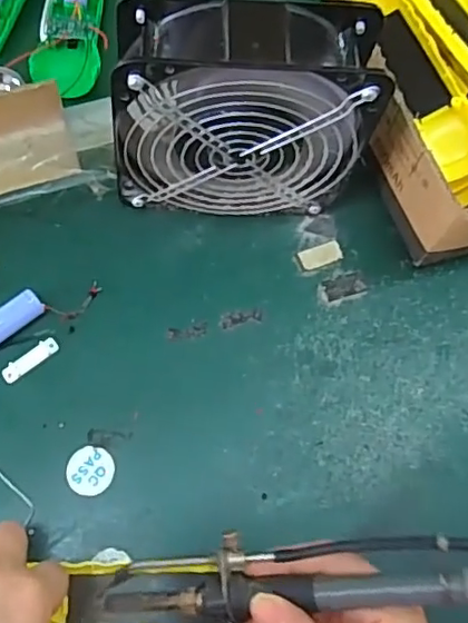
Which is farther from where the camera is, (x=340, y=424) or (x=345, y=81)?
(x=340, y=424)

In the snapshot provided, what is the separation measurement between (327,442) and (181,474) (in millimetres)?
92

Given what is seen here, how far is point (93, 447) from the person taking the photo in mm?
390

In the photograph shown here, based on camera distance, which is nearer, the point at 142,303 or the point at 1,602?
the point at 1,602

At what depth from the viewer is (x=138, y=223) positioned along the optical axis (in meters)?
0.445

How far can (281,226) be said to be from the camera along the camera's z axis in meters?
0.459

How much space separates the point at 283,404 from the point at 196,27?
0.232 m

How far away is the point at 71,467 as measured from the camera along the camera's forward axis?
0.384 meters

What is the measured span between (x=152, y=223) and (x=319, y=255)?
11.9 cm

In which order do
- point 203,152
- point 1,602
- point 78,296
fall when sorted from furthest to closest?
point 78,296
point 203,152
point 1,602

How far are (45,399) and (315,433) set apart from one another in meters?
0.169

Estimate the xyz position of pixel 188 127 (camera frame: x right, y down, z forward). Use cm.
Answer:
(-2.6, -10.5, 35.7)

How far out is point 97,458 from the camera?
0.388m

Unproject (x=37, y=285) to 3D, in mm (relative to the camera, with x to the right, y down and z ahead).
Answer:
(-130, -17, 418)

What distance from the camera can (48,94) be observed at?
43.2 centimetres

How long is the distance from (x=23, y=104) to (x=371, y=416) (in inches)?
12.38

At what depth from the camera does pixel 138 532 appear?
1.236ft

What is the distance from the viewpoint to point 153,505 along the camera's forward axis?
38.3 cm

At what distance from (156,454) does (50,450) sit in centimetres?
6.3

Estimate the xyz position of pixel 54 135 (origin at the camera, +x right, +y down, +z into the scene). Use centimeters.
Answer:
(-13.4, -13.1, 46.0)

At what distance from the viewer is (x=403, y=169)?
0.423m

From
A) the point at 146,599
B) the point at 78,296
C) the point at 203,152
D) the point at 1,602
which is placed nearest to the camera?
the point at 1,602

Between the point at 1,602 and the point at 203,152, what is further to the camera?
the point at 203,152
